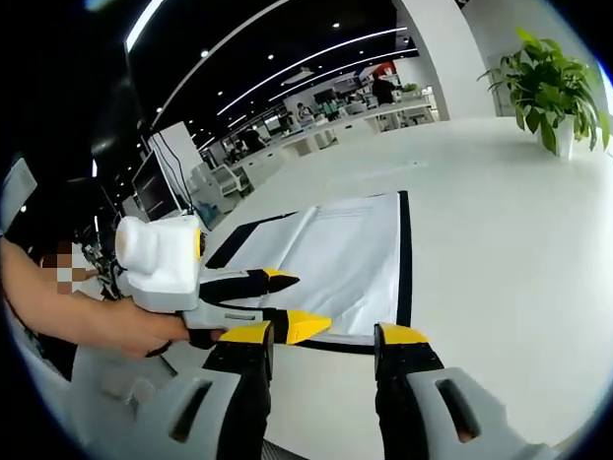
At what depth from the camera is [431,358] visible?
0.063 m

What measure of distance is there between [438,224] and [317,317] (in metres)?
0.224

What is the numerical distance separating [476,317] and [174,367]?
1.381 feet

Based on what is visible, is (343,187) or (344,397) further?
(343,187)

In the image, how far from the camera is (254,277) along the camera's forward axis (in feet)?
0.727

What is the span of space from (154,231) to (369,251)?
25.0 centimetres

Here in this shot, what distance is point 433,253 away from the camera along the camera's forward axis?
9.01 inches

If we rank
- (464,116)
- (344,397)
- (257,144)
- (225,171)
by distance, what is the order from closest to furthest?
(344,397)
(464,116)
(225,171)
(257,144)

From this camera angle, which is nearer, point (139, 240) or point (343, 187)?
point (139, 240)

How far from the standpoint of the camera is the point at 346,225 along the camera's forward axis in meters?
0.354

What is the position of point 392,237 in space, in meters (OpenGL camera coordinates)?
(0.121, -0.011, -0.276)

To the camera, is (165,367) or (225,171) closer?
(165,367)

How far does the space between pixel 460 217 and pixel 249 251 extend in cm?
41.4

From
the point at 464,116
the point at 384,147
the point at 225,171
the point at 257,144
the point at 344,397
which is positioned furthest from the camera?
the point at 257,144

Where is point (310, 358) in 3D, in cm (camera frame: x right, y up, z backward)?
(0.3, -13.5, -19.0)

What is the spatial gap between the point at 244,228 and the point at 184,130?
4.929 m

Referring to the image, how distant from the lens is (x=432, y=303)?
177 millimetres

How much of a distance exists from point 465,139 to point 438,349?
2.225ft

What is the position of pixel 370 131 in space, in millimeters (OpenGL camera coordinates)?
(763, 1218, -2271)

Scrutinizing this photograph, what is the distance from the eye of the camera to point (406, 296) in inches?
7.84

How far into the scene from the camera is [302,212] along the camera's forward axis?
0.481m

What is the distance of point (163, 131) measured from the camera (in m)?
3.449

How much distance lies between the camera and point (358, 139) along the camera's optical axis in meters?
1.013
